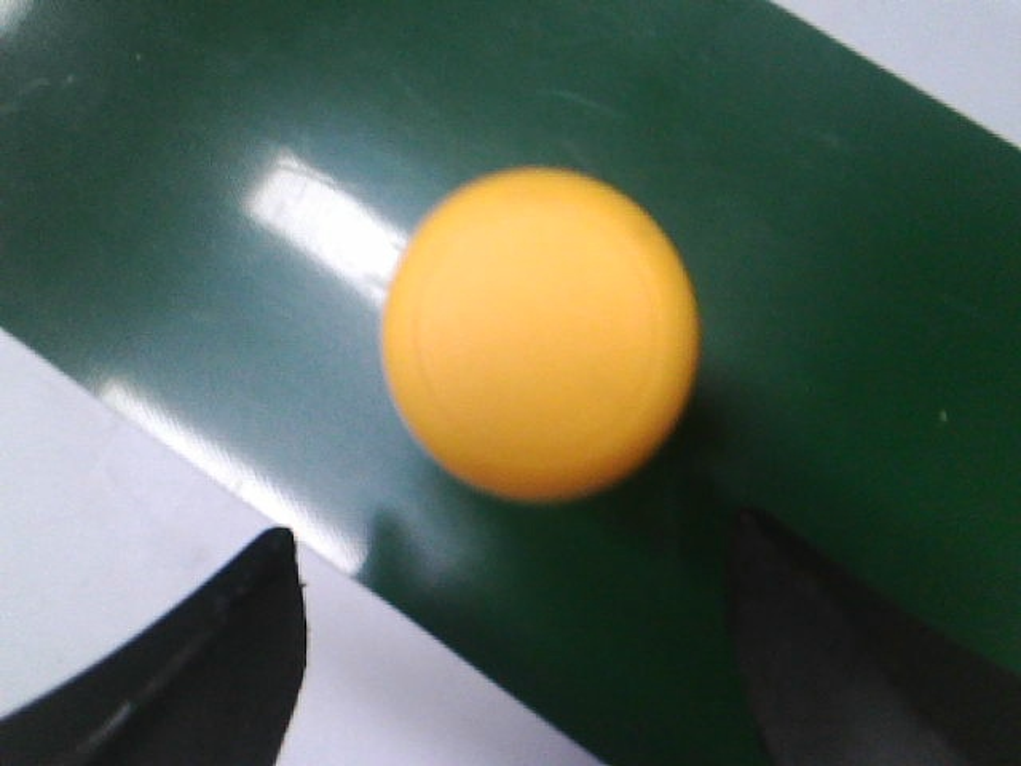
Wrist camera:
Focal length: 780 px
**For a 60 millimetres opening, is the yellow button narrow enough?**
Yep.

